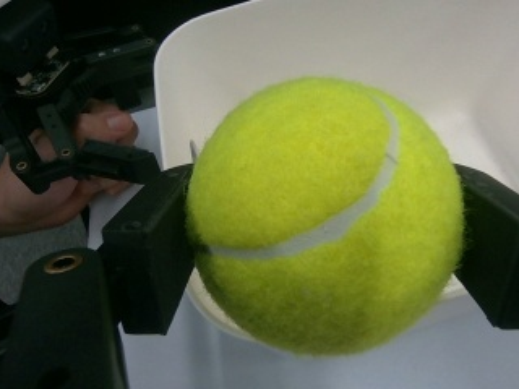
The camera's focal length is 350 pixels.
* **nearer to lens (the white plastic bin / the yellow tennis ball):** the yellow tennis ball
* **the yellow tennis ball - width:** 0.064 metres
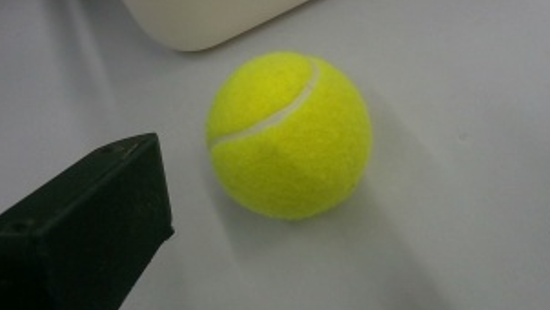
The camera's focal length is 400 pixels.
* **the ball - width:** 0.063 metres
